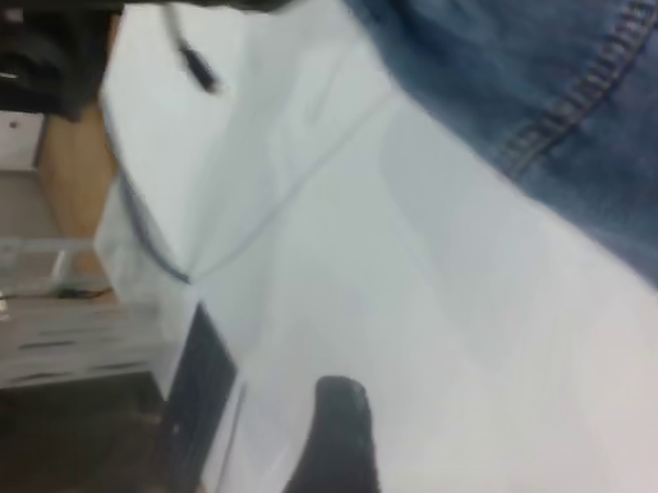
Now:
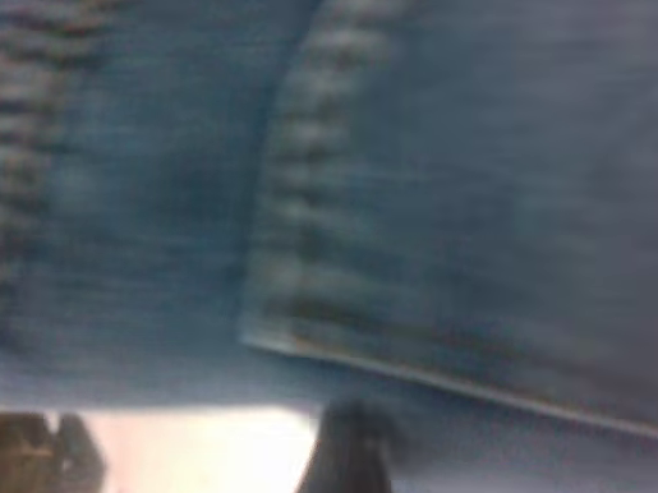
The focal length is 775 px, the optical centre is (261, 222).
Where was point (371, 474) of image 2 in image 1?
on the gripper
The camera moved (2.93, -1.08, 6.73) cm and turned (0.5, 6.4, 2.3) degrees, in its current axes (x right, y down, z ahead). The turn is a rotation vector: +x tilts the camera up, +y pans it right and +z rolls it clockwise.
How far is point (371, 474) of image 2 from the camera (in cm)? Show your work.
Same point in image 1: it moves with the camera, so can't triangulate
Estimated depth: about 9.5 cm
